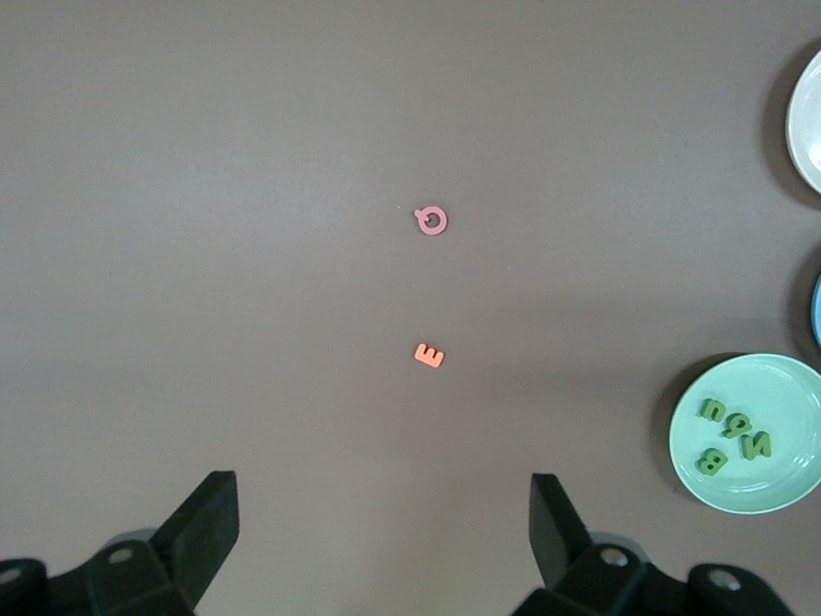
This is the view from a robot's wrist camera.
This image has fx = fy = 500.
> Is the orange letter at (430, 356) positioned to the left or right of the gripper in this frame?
With respect to the fingers, the orange letter at (430, 356) is located on the right.
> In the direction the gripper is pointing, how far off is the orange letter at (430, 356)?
Along where the gripper points, the separation between its tips and the orange letter at (430, 356) is 433 mm.
